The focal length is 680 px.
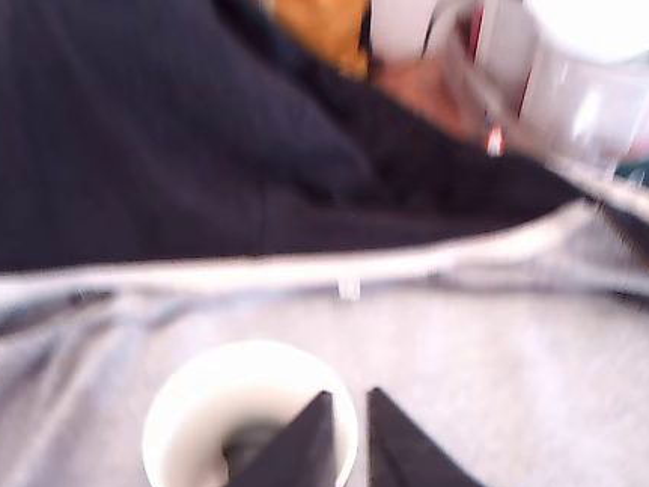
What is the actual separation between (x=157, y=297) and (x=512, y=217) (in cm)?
20.9

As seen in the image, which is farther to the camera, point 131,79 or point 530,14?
point 530,14

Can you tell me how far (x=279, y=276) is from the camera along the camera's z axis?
38.4cm

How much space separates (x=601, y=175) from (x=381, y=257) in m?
0.145

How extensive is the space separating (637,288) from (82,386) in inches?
12.17

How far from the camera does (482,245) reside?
15.39 inches

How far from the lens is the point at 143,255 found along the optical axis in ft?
1.206

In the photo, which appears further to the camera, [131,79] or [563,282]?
[563,282]

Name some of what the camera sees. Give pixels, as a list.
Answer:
- grey coffee capsule (238, 451)

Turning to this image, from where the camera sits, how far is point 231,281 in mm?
379

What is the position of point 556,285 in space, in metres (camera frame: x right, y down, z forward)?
(0.137, 0.025, 0.404)

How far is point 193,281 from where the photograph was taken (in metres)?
0.376

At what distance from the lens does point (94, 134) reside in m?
0.331

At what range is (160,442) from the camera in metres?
0.253

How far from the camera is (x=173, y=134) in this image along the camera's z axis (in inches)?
13.61

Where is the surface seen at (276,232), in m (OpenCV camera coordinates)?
(-0.027, -0.006, 0.377)

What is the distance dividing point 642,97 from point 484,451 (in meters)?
0.217
